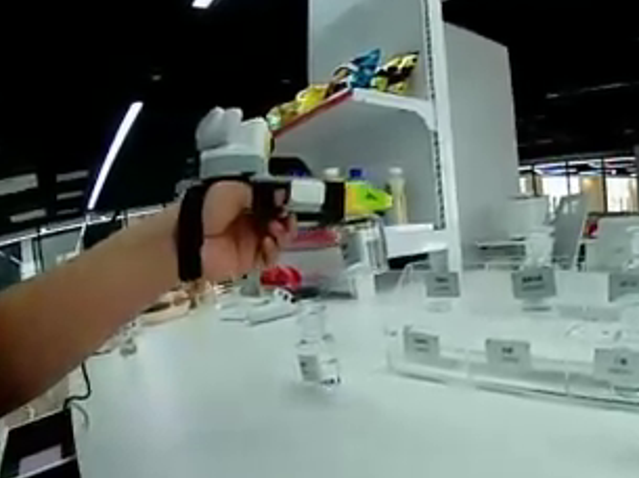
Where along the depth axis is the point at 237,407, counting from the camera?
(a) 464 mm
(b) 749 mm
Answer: a
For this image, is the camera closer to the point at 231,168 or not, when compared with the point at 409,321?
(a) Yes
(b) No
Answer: a
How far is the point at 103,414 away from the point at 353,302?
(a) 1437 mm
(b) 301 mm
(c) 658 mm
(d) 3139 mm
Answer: c
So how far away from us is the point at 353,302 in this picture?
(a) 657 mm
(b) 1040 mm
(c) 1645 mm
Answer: b
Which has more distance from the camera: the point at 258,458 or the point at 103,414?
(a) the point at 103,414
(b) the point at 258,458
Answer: a
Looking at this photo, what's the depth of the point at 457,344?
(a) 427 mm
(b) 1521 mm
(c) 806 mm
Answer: a
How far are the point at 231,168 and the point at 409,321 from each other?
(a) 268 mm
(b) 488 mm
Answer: a
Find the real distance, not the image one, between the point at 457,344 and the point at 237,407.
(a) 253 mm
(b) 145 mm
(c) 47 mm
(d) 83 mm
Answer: a
